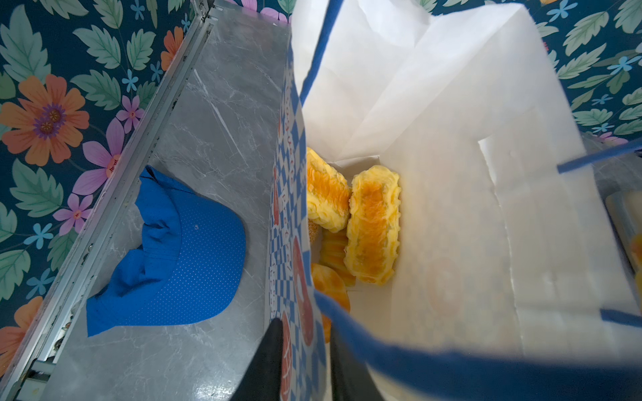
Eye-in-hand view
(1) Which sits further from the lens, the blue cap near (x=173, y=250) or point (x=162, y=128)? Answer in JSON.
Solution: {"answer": "point (x=162, y=128)"}
